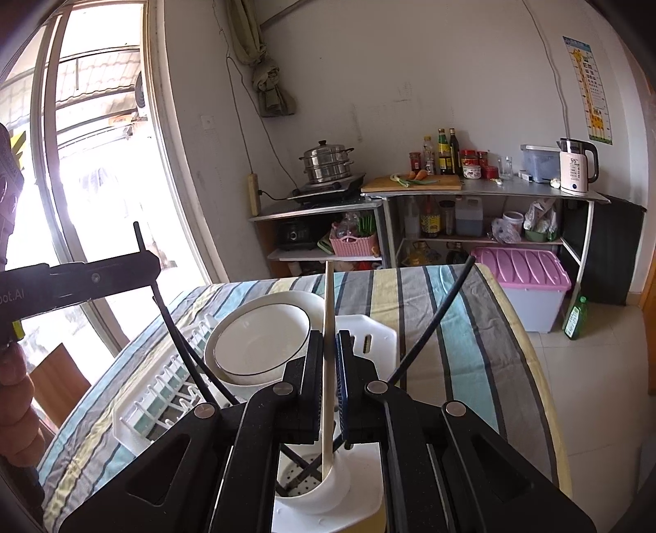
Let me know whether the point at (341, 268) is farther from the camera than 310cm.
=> No
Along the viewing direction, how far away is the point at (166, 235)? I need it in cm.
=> The point at (166, 235) sits about 266cm away.
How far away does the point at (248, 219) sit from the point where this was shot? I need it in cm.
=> Close to 134cm.
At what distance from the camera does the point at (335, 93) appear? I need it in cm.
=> About 124cm.
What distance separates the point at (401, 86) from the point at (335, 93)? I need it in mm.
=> It's about 401mm.
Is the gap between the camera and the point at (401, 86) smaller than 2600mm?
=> Yes
